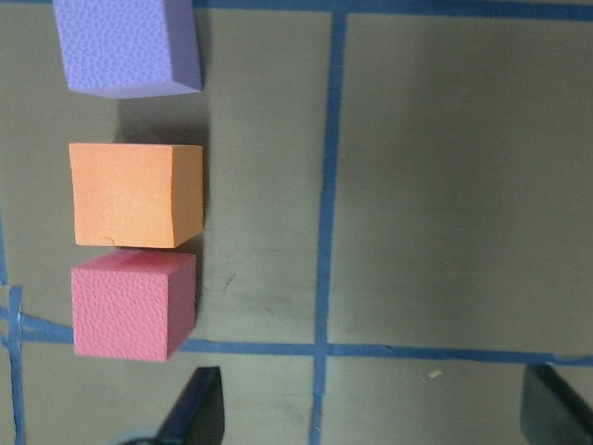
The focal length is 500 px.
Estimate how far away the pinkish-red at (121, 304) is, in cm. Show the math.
True span ≈ 8.2 cm
Edge pixels: (72, 304), (195, 306)
Span in the image = √((195 − 72)² + (306 − 304)²) = 123 px
Distance from the camera = focal length × true span ÷ span in the image = 500 × 8.2 ÷ 123 = 33.3 cm
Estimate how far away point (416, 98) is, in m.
0.332
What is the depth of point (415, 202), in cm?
35.0
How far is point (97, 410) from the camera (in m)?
0.396
